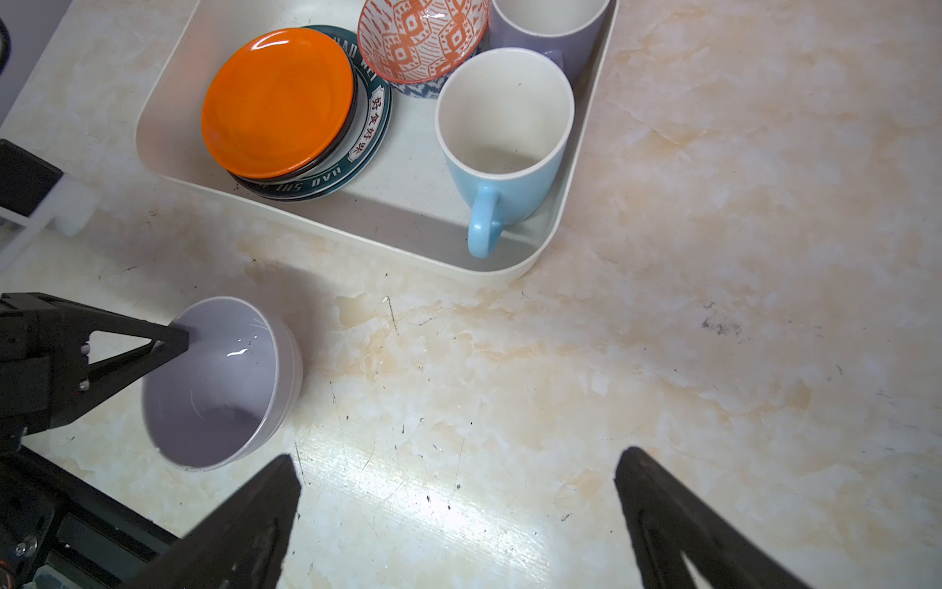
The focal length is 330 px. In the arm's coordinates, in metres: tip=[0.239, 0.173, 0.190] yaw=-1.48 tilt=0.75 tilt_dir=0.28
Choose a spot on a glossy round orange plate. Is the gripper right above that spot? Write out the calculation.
Glossy round orange plate: at (279, 96)
Spot straight below the gripper: (493, 409)
Offset right in the image ≈ -0.197 m
Offset up in the image ≈ 0.271 m
Image right, in the arm's axes = (cos(yaw), sin(yaw)) = (cos(-1.48), sin(-1.48)) = (0.091, -0.996)
Image up, in the arm's axes = (-sin(yaw), cos(yaw)) = (0.996, 0.091)
Move = offset right × image right + offset up × image up = -0.197 × (0.091, -0.996) + 0.271 × (0.996, 0.091) = (0.252, 0.221) m
Goal = tip + move = (0.239, 0.173) + (0.252, 0.221) = (0.491, 0.394) m
Length of the move = √(0.252² + 0.221²) = 0.335 m
Lined up (within 0.02 m)? 0.335 ≥ 0.02, so no
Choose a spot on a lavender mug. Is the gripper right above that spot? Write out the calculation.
Lavender mug: at (554, 38)
Spot straight below the gripper: (493, 409)
Offset right in the image ≈ 0.054 m
Offset up in the image ≈ 0.228 m
Image right, in the arm's axes = (cos(yaw), sin(yaw)) = (cos(-1.48), sin(-1.48)) = (0.091, -0.996)
Image up, in the arm's axes = (-sin(yaw), cos(yaw)) = (0.996, 0.091)
Move = offset right × image right + offset up × image up = 0.054 × (0.091, -0.996) + 0.228 × (0.996, 0.091) = (0.232, -0.033) m
Goal = tip + move = (0.239, 0.173) + (0.232, -0.033) = (0.471, 0.140) m
Length of the move = √(0.232² + (-0.033)²) = 0.234 m
Lined up (within 0.02 m)? 0.234 ≥ 0.02, so no
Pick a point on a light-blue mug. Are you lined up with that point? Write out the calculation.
Light-blue mug: at (505, 111)
Spot straight below the gripper: (493, 409)
Offset right in the image ≈ 0.019 m
Offset up in the image ≈ 0.192 m
Image right, in the arm's axes = (cos(yaw), sin(yaw)) = (cos(-1.48), sin(-1.48)) = (0.091, -0.996)
Image up, in the arm's axes = (-sin(yaw), cos(yaw)) = (0.996, 0.091)
Move = offset right × image right + offset up × image up = 0.019 × (0.091, -0.996) + 0.192 × (0.996, 0.091) = (0.193, -0.001) m
Goal = tip + move = (0.239, 0.173) + (0.193, -0.001) = (0.432, 0.172) m
Length of the move = √(0.193² + (-0.001)²) = 0.193 m
Lined up (within 0.02 m)? 0.193 ≥ 0.02, so no
